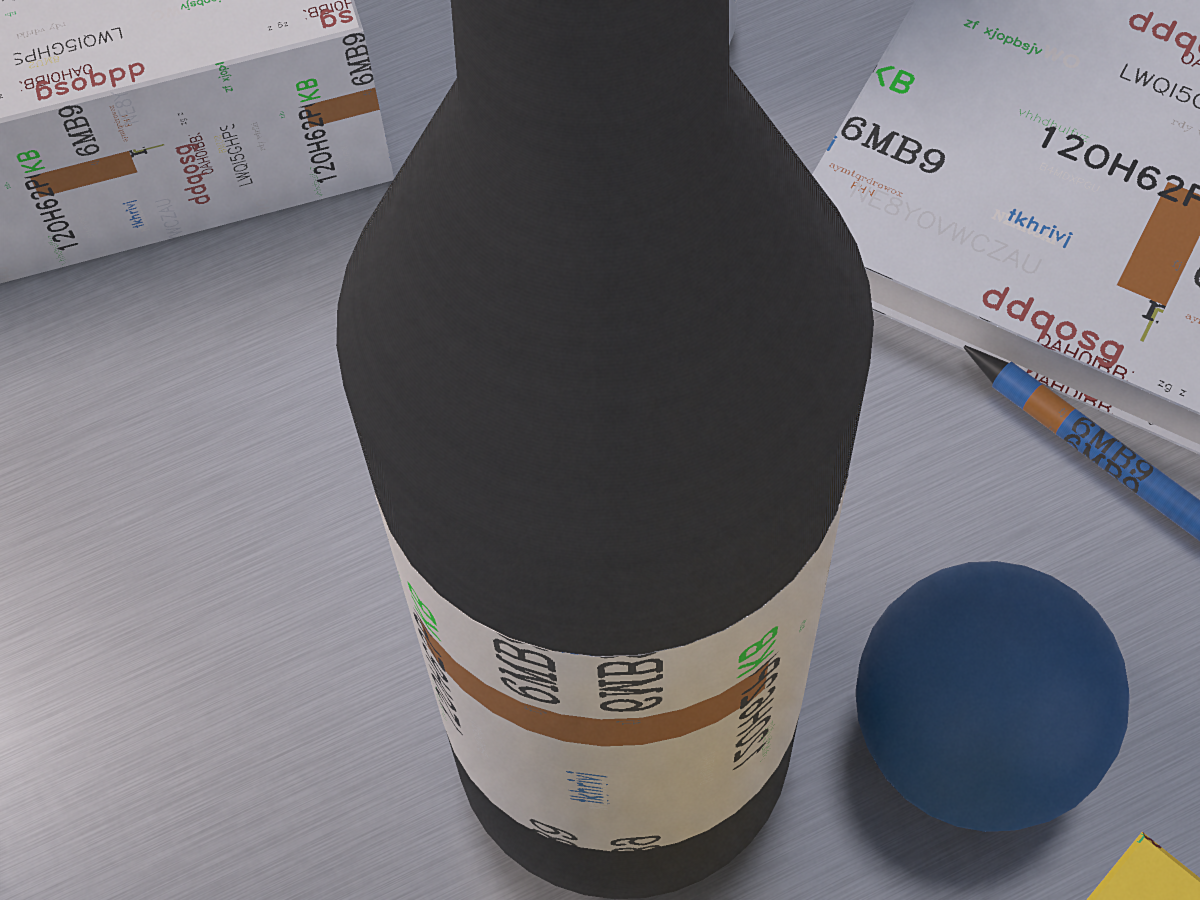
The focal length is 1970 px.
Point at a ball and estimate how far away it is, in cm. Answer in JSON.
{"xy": [992, 696], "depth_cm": 38.9}
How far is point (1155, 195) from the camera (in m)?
0.48
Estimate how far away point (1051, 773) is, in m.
0.39
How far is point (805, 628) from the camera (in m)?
0.33
